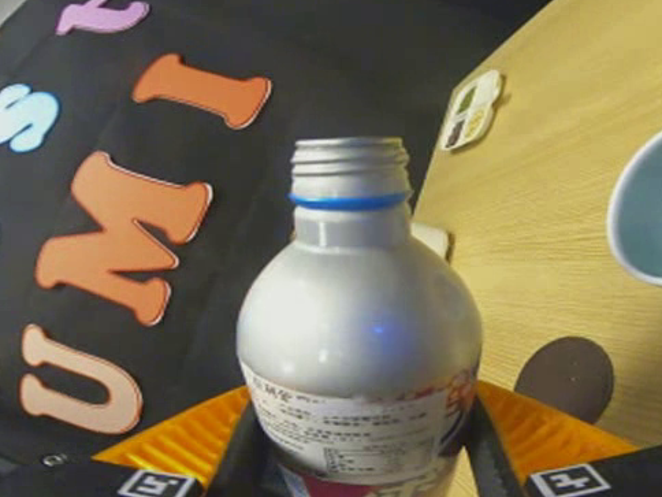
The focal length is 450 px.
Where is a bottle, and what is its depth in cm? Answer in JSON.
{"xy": [360, 312], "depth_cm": 9.2}
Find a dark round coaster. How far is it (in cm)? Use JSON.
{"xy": [566, 371], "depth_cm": 21.5}
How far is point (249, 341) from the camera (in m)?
0.101
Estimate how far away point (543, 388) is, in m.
0.225
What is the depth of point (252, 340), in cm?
10.0
